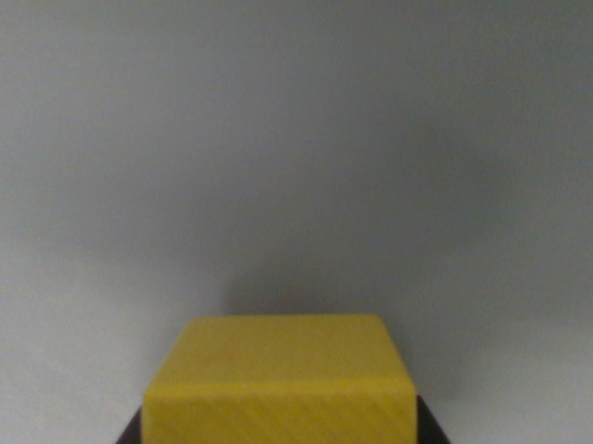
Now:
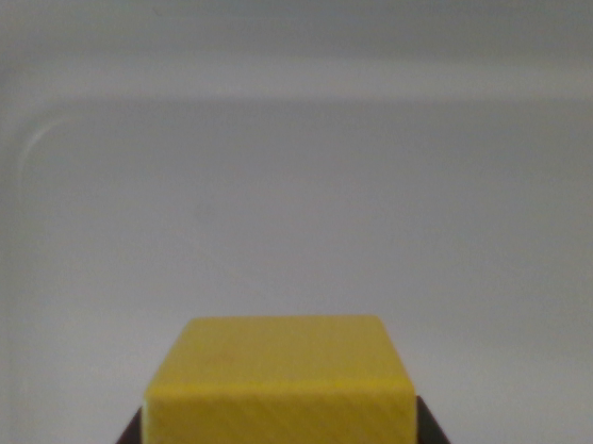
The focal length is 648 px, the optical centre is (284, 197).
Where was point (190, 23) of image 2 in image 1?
out of view
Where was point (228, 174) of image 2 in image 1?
[103, 182]
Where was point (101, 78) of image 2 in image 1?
out of view
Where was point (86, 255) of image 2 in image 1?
out of view
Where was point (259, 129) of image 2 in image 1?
[180, 67]
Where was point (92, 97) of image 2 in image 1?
out of view
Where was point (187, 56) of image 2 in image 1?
out of view
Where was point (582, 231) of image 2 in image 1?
out of view
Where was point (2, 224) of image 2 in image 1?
out of view
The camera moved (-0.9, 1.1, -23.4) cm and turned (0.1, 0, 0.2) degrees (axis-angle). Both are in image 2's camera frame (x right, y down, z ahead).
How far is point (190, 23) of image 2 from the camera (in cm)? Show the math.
Match in image 1: out of view, so can't triangulate
Depth by eye ≈ 33.3 cm
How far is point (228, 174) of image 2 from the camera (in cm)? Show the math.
Match in image 1: (103, 182)
Lens distortion: small
With the camera's turn undone = (103, 182) rotated by (-0.1, 0, -0.2) degrees = (103, 184)
Parallax in x = 103 − 228 = -125 px
Pixels from centre = 103 − 284 = -181 px
Depth = (focal length × move right − pixels from centre × move ahead) / parallax = (648 × (-0.9) − (-181) × (-23.4)) / (-125) = (-583.2 − 4235.4) / (-125) = -4818.6 / (-125) = 38.5 cm
